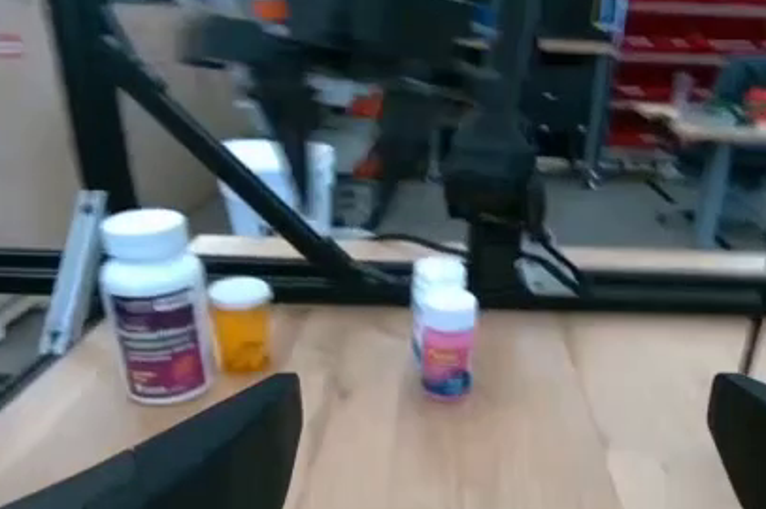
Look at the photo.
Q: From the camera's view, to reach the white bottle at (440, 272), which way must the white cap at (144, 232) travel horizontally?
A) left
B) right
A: B
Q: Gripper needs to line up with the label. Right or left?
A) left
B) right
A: A
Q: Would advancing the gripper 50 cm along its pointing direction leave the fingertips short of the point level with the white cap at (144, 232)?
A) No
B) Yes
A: A
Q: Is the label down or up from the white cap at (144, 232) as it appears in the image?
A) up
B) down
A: B
